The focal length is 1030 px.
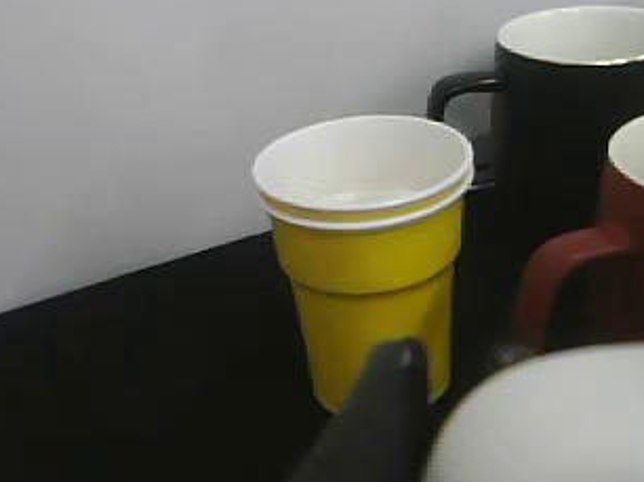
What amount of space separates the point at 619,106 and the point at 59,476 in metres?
0.246

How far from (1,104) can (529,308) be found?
0.224 meters

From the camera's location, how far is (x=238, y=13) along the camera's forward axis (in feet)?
1.446

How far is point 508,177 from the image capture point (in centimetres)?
44.9

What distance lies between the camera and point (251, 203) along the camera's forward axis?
0.480m

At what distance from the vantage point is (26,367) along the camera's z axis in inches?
16.11

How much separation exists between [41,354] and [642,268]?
23.2cm

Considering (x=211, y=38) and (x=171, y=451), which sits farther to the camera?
(x=211, y=38)

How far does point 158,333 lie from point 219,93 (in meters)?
0.106

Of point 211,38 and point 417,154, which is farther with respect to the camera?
point 211,38

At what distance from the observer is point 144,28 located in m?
0.425

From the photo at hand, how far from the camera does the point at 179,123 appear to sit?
1.469 feet

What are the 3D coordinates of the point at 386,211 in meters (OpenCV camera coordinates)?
(0.019, -0.009, 0.314)

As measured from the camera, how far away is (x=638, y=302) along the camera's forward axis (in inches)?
12.42

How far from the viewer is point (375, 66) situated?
482mm

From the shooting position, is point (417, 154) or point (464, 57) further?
point (464, 57)

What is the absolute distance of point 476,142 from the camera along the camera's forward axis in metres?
0.512

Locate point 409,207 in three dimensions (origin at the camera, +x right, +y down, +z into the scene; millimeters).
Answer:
(27, -10, 315)

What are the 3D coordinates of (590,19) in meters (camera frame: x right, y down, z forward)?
(0.123, -0.101, 0.462)

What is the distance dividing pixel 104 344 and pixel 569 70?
0.697ft

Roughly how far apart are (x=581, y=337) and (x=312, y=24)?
189 millimetres
